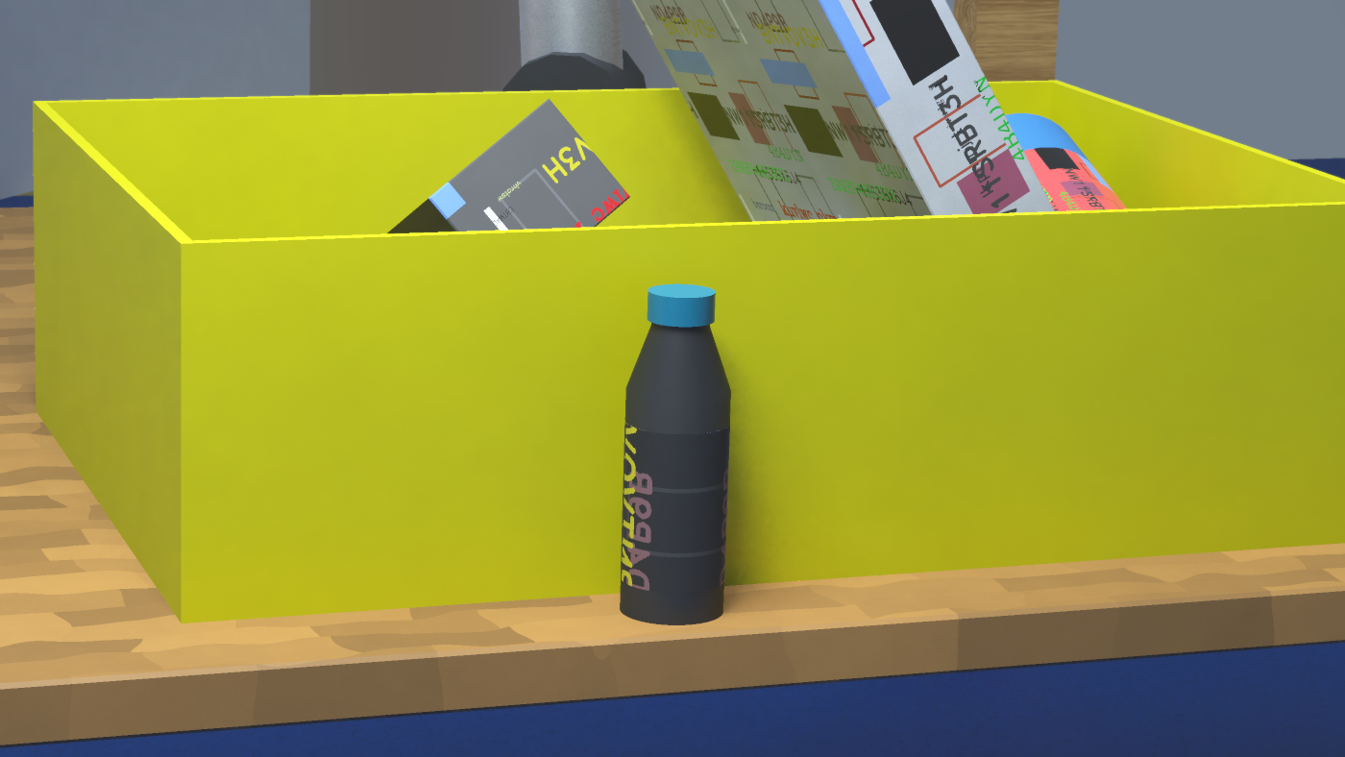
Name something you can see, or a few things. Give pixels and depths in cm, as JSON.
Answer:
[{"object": "bottle", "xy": [675, 465], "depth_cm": 155.1}]

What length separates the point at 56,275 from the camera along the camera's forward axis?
6.000 ft

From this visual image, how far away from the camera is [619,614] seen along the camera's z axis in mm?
1581

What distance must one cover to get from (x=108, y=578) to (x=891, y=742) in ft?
6.23

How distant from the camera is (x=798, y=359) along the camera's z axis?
63.63 inches

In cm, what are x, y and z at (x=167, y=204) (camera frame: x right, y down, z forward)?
(-27.3, -9.4, 190.7)

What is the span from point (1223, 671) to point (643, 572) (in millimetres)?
2207

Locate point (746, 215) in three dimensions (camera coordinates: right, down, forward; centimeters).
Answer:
(4.3, -9.3, 201.9)

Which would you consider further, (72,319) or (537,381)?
(72,319)

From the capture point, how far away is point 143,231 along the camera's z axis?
1590 millimetres

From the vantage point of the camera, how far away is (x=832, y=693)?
11.723 feet

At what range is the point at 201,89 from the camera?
665.0 cm

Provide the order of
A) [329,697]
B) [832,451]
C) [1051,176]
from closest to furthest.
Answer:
[329,697]
[832,451]
[1051,176]

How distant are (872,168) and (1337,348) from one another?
0.24 metres

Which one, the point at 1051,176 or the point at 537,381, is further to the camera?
the point at 1051,176

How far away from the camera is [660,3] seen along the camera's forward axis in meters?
1.86

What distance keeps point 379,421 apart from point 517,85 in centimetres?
54.4

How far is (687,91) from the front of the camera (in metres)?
1.91
